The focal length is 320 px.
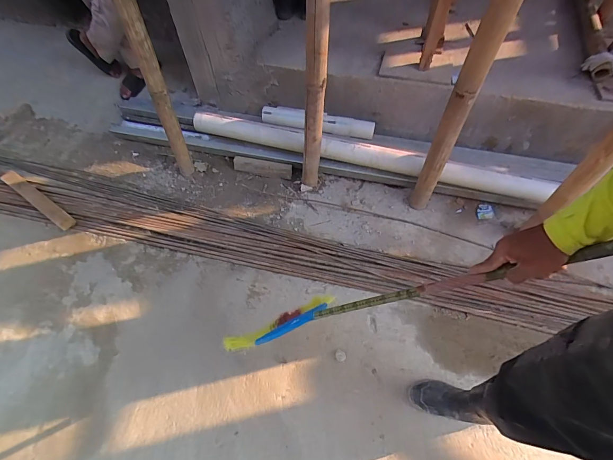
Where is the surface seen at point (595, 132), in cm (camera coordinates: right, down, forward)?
(116.4, -39.2, 129.3)

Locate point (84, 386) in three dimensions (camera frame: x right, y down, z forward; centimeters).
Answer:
(-74.2, 52.2, 107.3)

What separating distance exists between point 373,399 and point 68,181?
167.0cm

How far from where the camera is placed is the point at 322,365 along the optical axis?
3.497ft

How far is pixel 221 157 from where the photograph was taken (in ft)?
5.241

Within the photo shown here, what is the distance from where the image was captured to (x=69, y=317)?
118.8 centimetres

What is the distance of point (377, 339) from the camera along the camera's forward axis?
110.9 centimetres

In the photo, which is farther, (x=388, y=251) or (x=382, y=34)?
(x=382, y=34)

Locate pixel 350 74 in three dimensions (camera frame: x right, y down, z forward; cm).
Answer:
(18.7, -66.0, 136.8)

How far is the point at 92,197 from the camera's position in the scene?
149.1 centimetres

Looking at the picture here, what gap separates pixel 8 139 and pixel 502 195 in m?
2.624

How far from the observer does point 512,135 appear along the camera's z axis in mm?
1390

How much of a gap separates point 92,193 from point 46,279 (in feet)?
1.422

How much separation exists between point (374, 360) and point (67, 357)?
105.7cm

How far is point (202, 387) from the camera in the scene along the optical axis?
1.047 m

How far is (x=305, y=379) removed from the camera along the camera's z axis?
3.434ft

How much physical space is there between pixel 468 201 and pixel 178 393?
133.7 cm

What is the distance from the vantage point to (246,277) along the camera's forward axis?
1.252 metres

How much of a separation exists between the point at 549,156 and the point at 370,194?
0.797 meters

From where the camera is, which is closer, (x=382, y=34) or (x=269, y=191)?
(x=269, y=191)

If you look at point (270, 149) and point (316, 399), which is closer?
point (316, 399)

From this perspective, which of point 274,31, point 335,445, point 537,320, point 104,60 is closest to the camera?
point 335,445

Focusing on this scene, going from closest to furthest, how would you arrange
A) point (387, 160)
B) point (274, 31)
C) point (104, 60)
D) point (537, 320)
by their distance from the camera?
point (537, 320)
point (387, 160)
point (274, 31)
point (104, 60)
